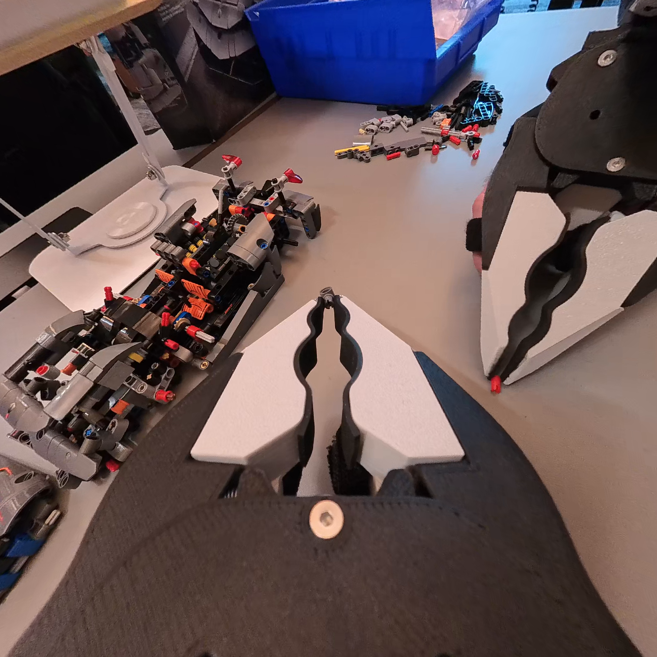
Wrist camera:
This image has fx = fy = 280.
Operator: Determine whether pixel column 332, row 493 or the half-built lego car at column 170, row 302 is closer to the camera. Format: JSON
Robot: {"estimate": "pixel column 332, row 493"}
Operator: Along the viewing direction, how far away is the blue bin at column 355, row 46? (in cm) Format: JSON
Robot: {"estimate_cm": 34.4}
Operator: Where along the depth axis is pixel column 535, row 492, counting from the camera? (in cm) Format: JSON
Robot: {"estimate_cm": 5.7}
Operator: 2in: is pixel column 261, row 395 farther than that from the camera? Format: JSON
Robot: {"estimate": true}
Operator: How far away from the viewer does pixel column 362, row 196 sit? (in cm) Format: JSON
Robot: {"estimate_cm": 28.9}
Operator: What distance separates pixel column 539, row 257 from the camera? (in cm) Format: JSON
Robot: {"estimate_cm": 13.9}
